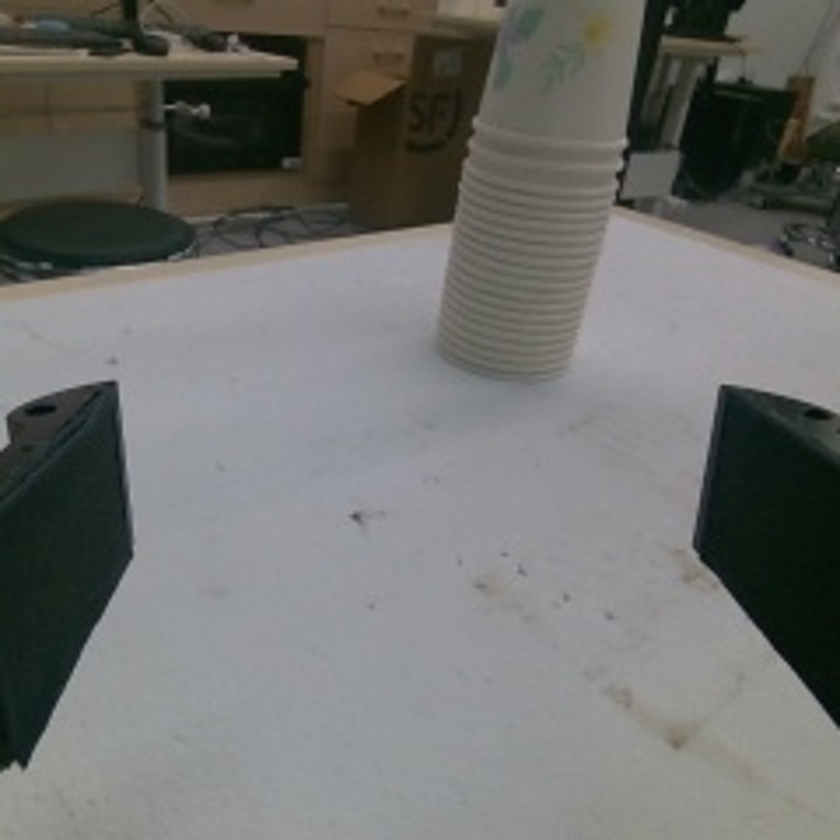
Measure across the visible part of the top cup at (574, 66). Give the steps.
Actual span ≈ 5.7 cm
Edges: (496, 54), (631, 75)
Span in the image = √((631 - 496)² + (75 - 54)²) = 137 px
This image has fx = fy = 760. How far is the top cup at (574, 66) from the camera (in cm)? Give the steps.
Depth = focal length · actual span / span in the image = 760 · 5.7 / 137 = 31.6 cm
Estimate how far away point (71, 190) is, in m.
1.89
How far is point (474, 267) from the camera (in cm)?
36.0
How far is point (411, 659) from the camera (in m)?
0.21
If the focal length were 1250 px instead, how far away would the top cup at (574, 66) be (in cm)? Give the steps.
Depth = focal length · actual span / span in the image = 1250 · 5.7 / 137 = 52.0 cm
